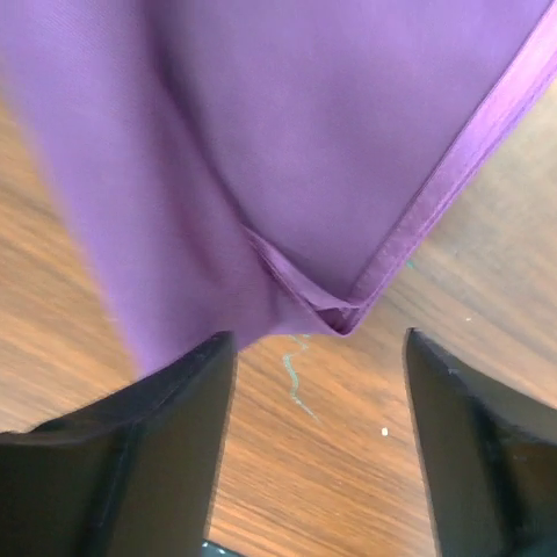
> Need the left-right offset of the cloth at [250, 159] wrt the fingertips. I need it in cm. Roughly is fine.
2 cm left.
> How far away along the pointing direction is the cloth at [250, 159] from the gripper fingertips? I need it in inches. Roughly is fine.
2 in.
